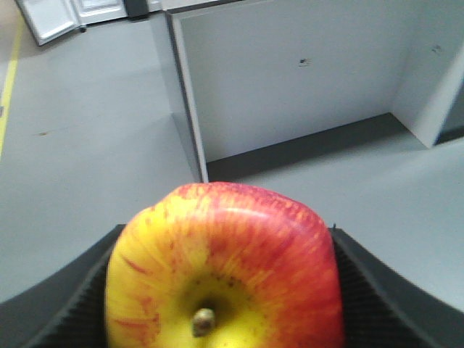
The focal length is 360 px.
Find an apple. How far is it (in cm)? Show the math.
Pixel: (226, 264)
Edges: (108, 264), (336, 264)
Apparent size = 336 − 108 = 228 px
Physical size ≈ 6.3 cm
Depth = focal length × physical size / apparent size = 360 × 6.3 / 228 = 9.9 cm
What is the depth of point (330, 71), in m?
1.647
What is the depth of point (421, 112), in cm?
176.3
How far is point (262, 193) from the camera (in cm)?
10.7
